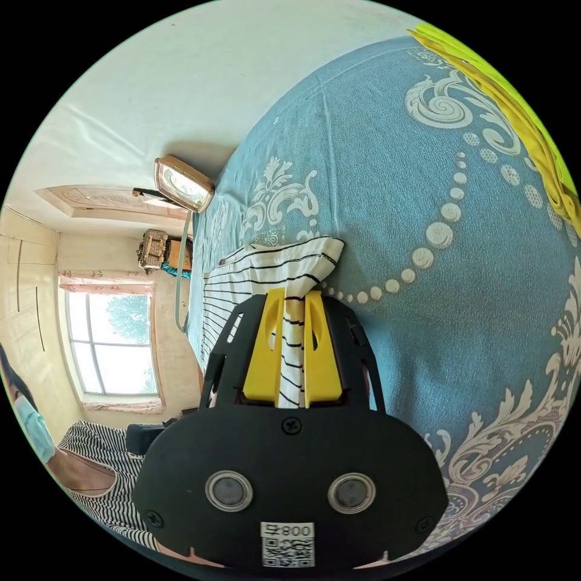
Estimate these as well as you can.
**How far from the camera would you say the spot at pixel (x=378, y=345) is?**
It's 16.5cm away.

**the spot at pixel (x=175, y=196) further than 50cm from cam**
yes

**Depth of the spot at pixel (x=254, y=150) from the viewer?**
Depth: 47.8cm.

